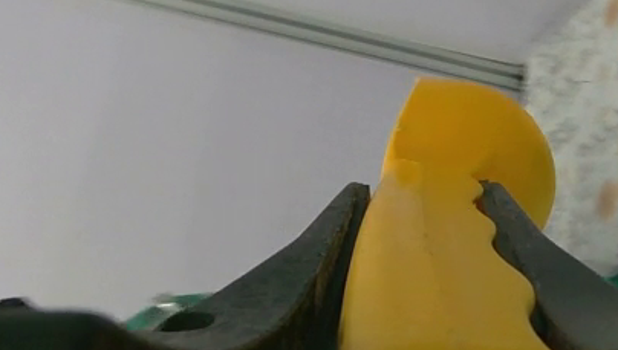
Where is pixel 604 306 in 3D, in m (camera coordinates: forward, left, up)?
(0.076, -0.035, -0.016)

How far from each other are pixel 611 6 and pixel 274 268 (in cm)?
64.3

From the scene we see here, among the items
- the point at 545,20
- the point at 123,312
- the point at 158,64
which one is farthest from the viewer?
the point at 158,64

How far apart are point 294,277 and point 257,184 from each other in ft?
2.641

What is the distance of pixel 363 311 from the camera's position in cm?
7.8

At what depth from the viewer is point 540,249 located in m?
0.098

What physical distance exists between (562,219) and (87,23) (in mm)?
661

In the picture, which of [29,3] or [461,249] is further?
[29,3]

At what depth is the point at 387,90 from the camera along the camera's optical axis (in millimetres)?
935

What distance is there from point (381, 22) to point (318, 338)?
0.841m

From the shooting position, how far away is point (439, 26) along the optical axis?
2.822 ft

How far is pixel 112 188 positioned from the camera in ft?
2.906

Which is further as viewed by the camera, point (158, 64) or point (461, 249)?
point (158, 64)

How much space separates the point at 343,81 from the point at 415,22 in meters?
0.136

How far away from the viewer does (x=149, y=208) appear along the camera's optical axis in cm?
88.3

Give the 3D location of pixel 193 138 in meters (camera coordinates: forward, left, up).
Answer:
(0.905, 0.146, 0.050)

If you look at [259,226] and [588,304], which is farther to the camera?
[259,226]

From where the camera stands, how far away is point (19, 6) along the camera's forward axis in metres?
0.924

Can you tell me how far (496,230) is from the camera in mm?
109

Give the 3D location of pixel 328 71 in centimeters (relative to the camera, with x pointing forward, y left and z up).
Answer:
(93.4, -2.9, 14.7)

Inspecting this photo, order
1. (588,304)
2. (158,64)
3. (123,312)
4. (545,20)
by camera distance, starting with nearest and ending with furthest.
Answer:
(588,304), (545,20), (123,312), (158,64)

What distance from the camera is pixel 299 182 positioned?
90.1 cm

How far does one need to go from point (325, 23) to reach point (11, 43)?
402 millimetres
